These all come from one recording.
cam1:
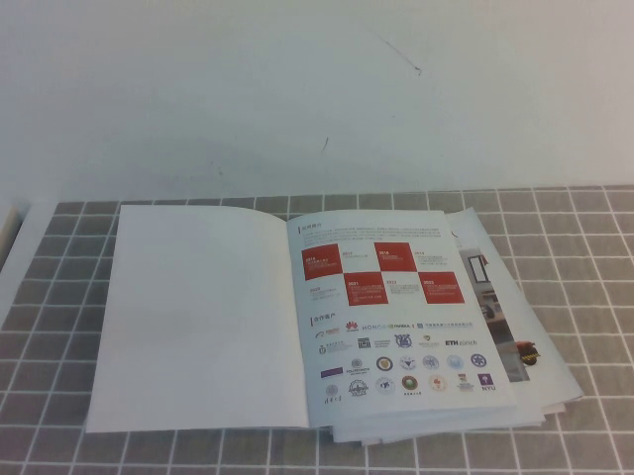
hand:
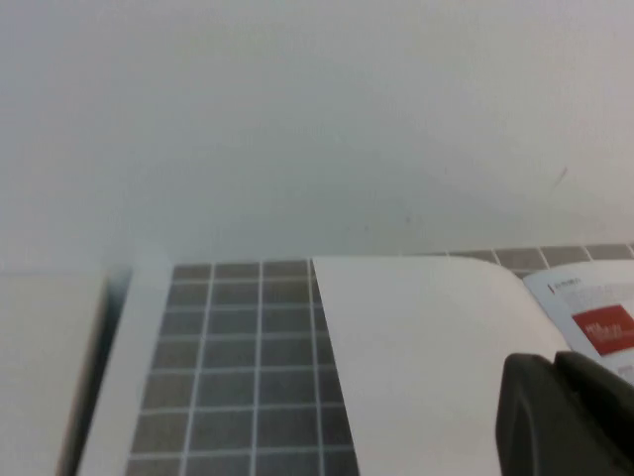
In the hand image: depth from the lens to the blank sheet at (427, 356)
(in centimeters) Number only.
47.1
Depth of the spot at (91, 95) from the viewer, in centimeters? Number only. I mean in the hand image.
50.1
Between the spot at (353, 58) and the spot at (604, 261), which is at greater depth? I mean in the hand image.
spot at (604, 261)
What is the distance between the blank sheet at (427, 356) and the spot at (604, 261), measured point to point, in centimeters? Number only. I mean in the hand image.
24.8
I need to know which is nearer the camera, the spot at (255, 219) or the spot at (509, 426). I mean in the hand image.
spot at (509, 426)
